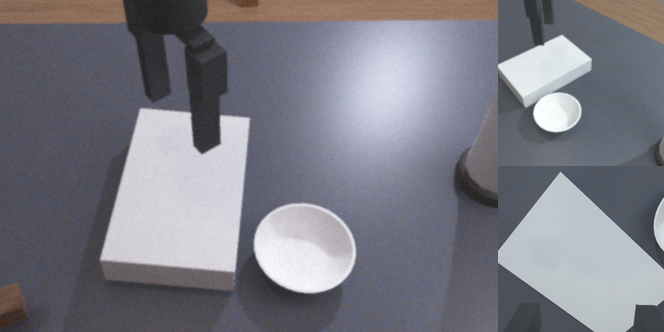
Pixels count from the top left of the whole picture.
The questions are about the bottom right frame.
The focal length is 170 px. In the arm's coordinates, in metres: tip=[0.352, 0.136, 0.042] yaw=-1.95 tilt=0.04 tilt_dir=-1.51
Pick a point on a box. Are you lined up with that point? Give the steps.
Box: pixel (583, 261)
Spot straight below the gripper: (585, 267)
Gap right in the picture ≈ -0.002 m
Gap up in the picture ≈ 0.009 m
Picture right, in the arm's axes = (cos(yaw), sin(yaw)) = (cos(-1.95), sin(-1.95)) = (-0.370, -0.929)
Picture up, in the arm's axes = (-sin(yaw), cos(yaw)) = (0.929, -0.370)
Move = gap right · picture right + gap up · picture up = -0.002 · (-0.370, -0.929) + 0.009 · (0.929, -0.370) = (0.009, -0.001) m
Goal = tip + move = (0.352, 0.136) + (0.009, -0.001) = (0.361, 0.135) m
Length of the move = √(0.009² + (-0.001)²) = 0.009 m
Lined up (within 0.02 m)? 0.009 < 0.02, so yes
